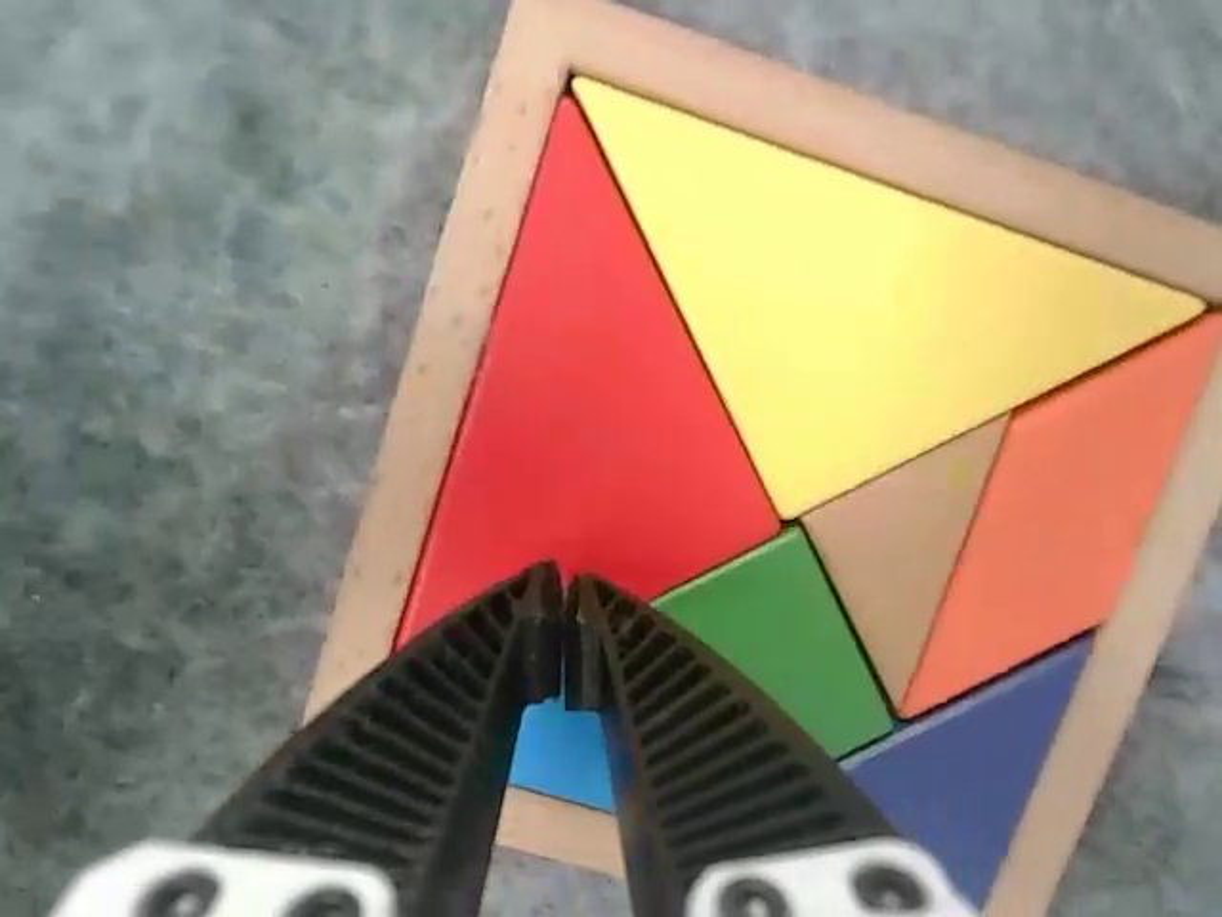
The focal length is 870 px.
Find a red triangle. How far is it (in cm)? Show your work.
Pixel: (594, 423)
Edge pixels: (478, 370), (745, 451)
Apparent span = sqrt((745 - 478)^2 + (451 - 370)^2) = 279 px
Actual span: about 4.2 cm
Distance = focal length * actual span / apparent span = 870 * 4.2 / 279 = 13.1 cm
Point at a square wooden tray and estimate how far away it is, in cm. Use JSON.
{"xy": [443, 365], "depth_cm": 13.0}
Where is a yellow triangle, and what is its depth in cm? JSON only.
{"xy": [860, 308], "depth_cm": 12.8}
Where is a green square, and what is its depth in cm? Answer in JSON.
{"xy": [774, 640], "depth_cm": 13.4}
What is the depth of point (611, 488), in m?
0.132
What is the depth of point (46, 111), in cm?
13.1
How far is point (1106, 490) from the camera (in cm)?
13.2
